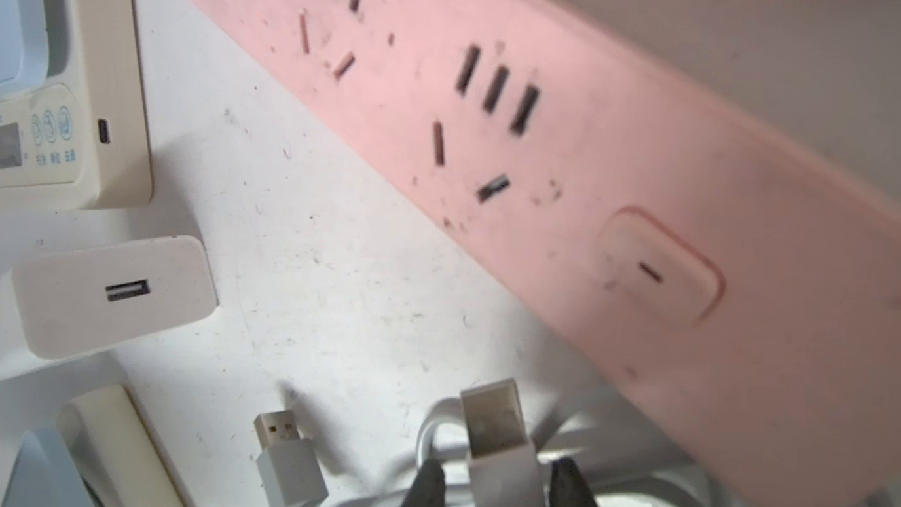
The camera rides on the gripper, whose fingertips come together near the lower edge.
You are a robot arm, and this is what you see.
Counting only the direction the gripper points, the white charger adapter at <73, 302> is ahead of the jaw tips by 4.8 cm.
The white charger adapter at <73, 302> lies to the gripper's left.
